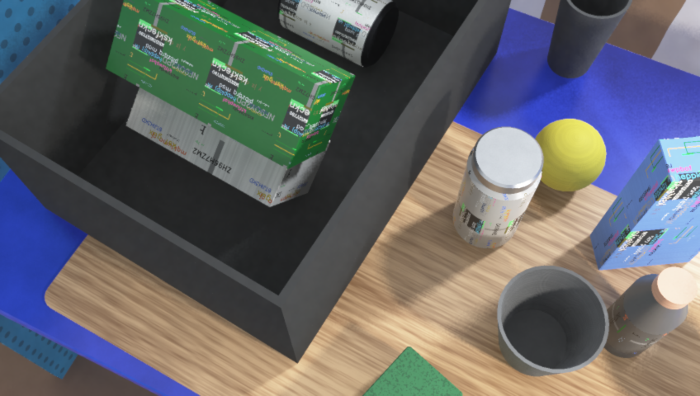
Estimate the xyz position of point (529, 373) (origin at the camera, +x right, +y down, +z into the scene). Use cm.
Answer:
(15.6, 15.3, 66.6)

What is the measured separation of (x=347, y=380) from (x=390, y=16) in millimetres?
369

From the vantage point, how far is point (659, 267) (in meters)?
0.731

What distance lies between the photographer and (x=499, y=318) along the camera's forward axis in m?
0.632

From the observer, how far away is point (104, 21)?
69.2 centimetres

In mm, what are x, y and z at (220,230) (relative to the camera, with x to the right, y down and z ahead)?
(-126, 32, 748)

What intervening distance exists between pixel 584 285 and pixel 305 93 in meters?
0.285

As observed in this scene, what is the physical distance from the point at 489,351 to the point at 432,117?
0.720 ft

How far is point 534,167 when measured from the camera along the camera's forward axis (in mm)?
627

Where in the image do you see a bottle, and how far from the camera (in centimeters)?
(649, 311), 60.4 centimeters

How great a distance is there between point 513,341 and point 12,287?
1.552 feet

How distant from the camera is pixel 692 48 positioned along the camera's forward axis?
1.133 meters

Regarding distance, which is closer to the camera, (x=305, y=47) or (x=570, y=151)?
(x=570, y=151)

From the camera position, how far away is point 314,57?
66.1cm

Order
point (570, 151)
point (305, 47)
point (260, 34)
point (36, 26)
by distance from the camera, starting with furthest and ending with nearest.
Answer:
point (36, 26) > point (305, 47) > point (570, 151) > point (260, 34)

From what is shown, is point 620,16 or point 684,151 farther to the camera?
point 620,16

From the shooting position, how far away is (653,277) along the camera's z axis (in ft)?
2.003

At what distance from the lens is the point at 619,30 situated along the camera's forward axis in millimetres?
1169
